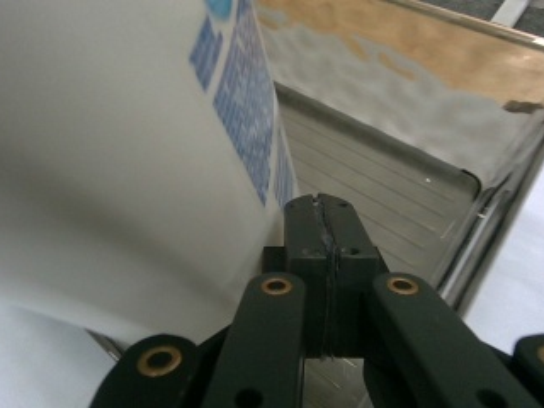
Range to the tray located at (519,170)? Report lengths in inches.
4.3in

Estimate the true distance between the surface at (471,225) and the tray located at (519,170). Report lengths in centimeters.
4.0cm

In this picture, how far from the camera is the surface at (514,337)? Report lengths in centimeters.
14.7cm

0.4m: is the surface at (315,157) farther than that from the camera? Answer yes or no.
No

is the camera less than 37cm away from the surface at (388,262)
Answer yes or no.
Yes

